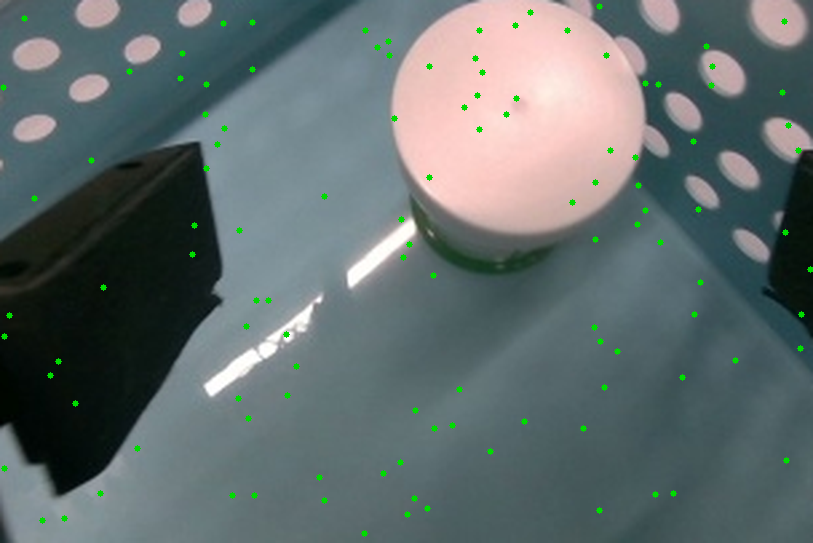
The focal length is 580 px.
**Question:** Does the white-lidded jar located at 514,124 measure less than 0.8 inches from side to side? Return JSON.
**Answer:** {"estimate": false}

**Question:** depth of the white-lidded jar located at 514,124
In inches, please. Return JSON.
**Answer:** {"estimate_in": 3.5}

